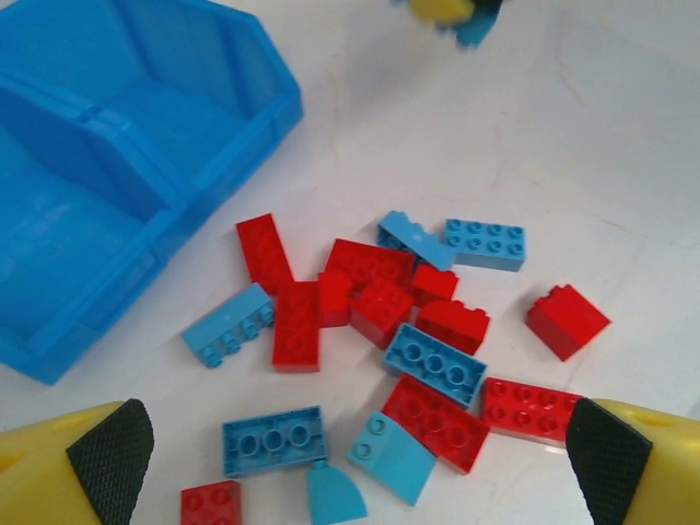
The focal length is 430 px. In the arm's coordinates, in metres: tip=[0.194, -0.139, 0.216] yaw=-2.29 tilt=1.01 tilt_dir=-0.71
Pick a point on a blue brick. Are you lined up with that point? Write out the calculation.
Blue brick: at (417, 354)
Going straight down, the gripper lands at: (364, 493)
Gap right in the image: about 0.038 m
Gap up in the image: about 0.085 m
Image right, in the arm's axes = (cos(yaw), sin(yaw)) = (cos(-2.29), sin(-2.29)) = (-0.659, -0.752)
Image up, in the arm's axes = (-sin(yaw), cos(yaw)) = (0.752, -0.659)
Move = gap right * image right + gap up * image up = 0.038 * (-0.659, -0.752) + 0.085 * (0.752, -0.659) = (0.039, -0.085) m
New position = tip + move = (0.194, -0.139) + (0.039, -0.085) = (0.233, -0.224) m
Distance to move = sqrt(0.039^2 + (-0.085)^2) = 0.094 m
Lined up (within 0.02 m)? 0.094 >= 0.02, so no
